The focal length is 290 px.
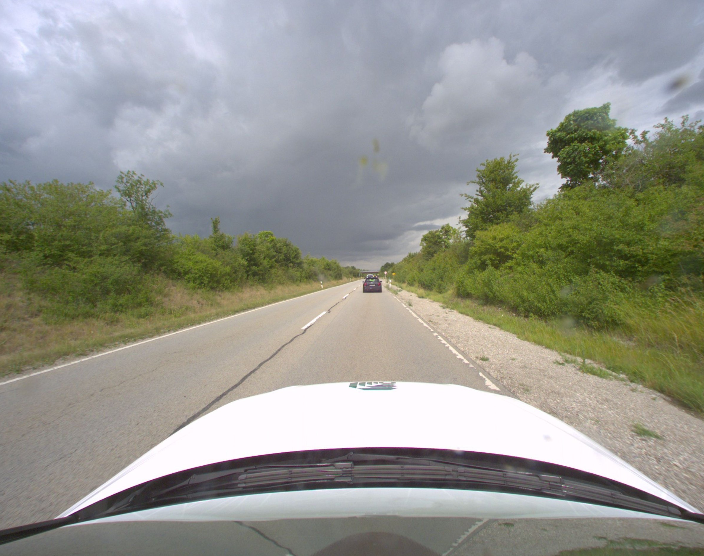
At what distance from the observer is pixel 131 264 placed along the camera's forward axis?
14.2 metres

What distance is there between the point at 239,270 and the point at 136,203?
8.96 metres

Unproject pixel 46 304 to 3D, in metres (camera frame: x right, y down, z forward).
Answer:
(-9.97, 0.85, 10.08)

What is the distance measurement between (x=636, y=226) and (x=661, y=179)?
5.82 metres

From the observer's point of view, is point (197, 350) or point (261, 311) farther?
point (261, 311)

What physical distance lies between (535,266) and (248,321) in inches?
429

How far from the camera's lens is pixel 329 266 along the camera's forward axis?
7938cm

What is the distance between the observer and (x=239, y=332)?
834 centimetres

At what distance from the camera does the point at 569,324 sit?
7.35 m

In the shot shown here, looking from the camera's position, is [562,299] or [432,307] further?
[432,307]

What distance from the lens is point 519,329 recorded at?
8076mm

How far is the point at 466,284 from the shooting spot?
612 inches

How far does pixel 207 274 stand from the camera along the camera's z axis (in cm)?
1924

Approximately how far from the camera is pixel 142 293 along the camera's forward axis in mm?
13010

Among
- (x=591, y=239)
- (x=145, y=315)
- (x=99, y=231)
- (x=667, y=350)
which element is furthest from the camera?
(x=99, y=231)

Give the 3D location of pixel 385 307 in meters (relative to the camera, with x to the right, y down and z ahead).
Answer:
(1.64, 1.40, 13.73)

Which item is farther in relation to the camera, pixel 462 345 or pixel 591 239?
pixel 591 239

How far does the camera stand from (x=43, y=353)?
658cm

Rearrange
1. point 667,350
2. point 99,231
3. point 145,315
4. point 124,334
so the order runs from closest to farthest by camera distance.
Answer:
point 667,350, point 124,334, point 145,315, point 99,231

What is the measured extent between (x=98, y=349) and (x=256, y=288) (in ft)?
63.3

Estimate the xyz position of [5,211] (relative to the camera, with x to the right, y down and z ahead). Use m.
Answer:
(-13.25, -2.52, 11.83)

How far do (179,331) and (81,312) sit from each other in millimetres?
4213

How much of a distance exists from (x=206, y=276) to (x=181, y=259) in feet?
6.08
